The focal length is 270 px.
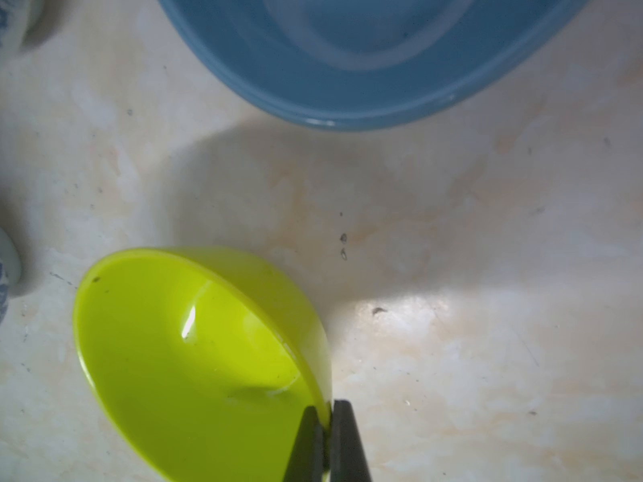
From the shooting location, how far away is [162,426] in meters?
0.121

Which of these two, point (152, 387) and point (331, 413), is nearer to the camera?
point (331, 413)

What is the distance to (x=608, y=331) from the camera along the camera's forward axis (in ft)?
0.350

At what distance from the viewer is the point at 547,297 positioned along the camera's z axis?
0.108m

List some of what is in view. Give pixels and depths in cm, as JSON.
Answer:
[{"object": "plain blue bowl", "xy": [353, 54], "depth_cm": 9.3}, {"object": "lime-green bowl", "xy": [193, 354], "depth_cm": 13.5}]

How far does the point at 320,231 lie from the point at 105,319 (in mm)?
95

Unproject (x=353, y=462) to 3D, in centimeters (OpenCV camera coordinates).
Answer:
(0.8, 5.1, 6.5)

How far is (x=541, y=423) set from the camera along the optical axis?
0.409ft

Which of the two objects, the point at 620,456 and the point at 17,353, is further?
the point at 17,353

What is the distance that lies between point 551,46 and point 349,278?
0.329 feet

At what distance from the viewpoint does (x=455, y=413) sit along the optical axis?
0.134 metres

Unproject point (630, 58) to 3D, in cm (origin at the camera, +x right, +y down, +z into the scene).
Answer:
(9.2, -5.1, 8.4)

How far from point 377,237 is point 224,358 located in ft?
0.314

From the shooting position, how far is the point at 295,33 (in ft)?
0.305

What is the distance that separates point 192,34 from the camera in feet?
0.229

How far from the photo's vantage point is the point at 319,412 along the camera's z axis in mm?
80

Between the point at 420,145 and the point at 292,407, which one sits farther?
the point at 292,407
